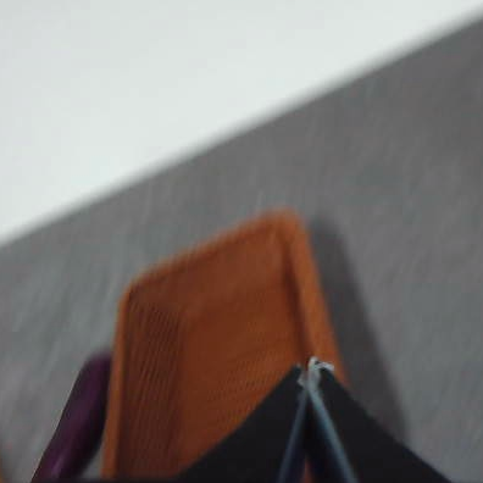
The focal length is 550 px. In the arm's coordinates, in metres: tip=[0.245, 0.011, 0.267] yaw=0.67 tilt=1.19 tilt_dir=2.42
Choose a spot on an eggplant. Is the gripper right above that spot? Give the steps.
Eggplant: pixel (73, 447)
Spot straight below the gripper: below the image
Offset right in the image ≈ -0.317 m
Offset up in the image ≈ 0.146 m
Image right, in the arm's axes = (cos(yaw), sin(yaw)) = (cos(0.67), sin(0.67)) = (0.784, 0.621)
Image up, in the arm's axes = (-sin(yaw), cos(yaw)) = (-0.621, 0.784)
Move = offset right · image right + offset up · image up = -0.317 · (0.784, 0.621) + 0.146 · (-0.621, 0.784) = (-0.339, -0.082) m
New position = tip + move = (0.245, 0.011) + (-0.339, -0.082) = (-0.094, -0.071) m
Length of the move = √((-0.339)² + (-0.082)²) = 0.349 m
Lined up (within 0.02 m)? 0.349 ≥ 0.02, so no
